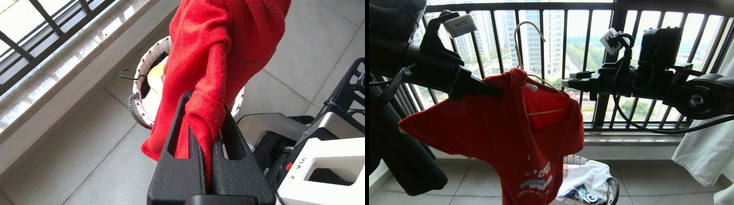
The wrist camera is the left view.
What's the extra depth of point (257, 153) beyond point (341, 121)?
[A] 206 millimetres [B] 122 millimetres [C] 73 millimetres
=> [A] 206 millimetres
How far into the scene is point (360, 91), counting from the camera?
[A] 606 millimetres [B] 296 millimetres [C] 145 millimetres
=> [A] 606 millimetres
How much further away from here is point (282, 46) than point (310, 201)?
[A] 882 millimetres [B] 462 millimetres
=> [A] 882 millimetres
